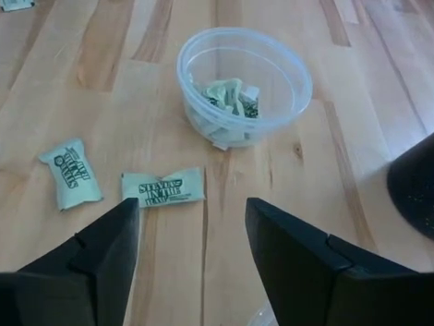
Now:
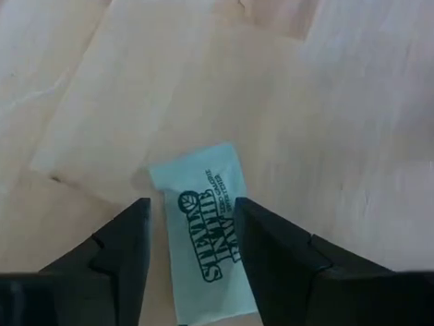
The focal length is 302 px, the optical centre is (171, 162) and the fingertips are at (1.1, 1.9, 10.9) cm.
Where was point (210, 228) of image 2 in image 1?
[70, 167]
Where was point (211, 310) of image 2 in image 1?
[73, 200]
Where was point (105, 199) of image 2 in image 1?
[18, 173]
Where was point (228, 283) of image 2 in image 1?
[81, 188]
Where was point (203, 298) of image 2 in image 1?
[69, 195]
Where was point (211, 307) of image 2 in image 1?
[73, 199]
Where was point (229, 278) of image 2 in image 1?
[81, 186]
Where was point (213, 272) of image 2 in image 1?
[73, 184]
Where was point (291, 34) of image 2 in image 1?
[105, 90]
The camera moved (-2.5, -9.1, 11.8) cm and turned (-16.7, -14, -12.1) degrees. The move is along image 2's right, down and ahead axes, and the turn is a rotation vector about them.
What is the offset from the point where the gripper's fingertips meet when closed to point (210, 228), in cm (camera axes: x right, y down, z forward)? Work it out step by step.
In image 1: (70, 167)
Lens distortion: small
Corrected for the turn = (70, 167) rotated by (16.7, 14, 12.1) degrees = (155, 65)
Disparity in y = 65 - 228 = -163 px
Pixels from centre = 65 - 162 = -97 px
Depth = (focal length * move down - pixels from centre * move ahead) / disparity = (302 * (-9.1) - (-97) * 11.8) / (-163) = (-2748.2 - (-1144.6)) / (-163) = -1603.6 / (-163) = 9.8 cm
Right of the camera = (x - centre x) * depth / focal length = (210 - 171) * 9.8 / 302 = 1.3 cm
Down from the camera = (y - centre y) * depth / focal length = (228 - 162) * 9.8 / 302 = 2.1 cm
Offset = (right, down, depth) - fingertips = (1.3, 2.1, 9.8) - (1.1, 1.9, 10.9) = (0.2, 0.2, -1.1) cm
Is that point where the fingertips would close? yes
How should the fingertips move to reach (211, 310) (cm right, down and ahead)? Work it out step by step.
In image 1: (73, 200)
Lens distortion: small
Corrected for the turn = (73, 200) rotated by (16.7, 14, 12.1) degrees = (153, 99)
Disparity in y = 99 - 310 = -211 px
Pixels from centre = 99 - 162 = -63 px
Depth = (focal length * move down - pixels from centre * move ahead) / disparity = (302 * (-9.1) - (-63) * 11.8) / (-211) = (-2748.2 - (-743.4)) / (-211) = -2004.8 / (-211) = 9.5 cm
Right of the camera = (x - centre x) * depth / focal length = (211 - 171) * 9.5 / 302 = 1.3 cm
Down from the camera = (y - centre y) * depth / focal length = (310 - 162) * 9.5 / 302 = 4.7 cm
Offset = (right, down, depth) - fingertips = (1.3, 4.7, 9.5) - (1.1, 1.9, 10.9) = (0.2, 2.8, -1.4) cm
Is that point where the fingertips would close? no
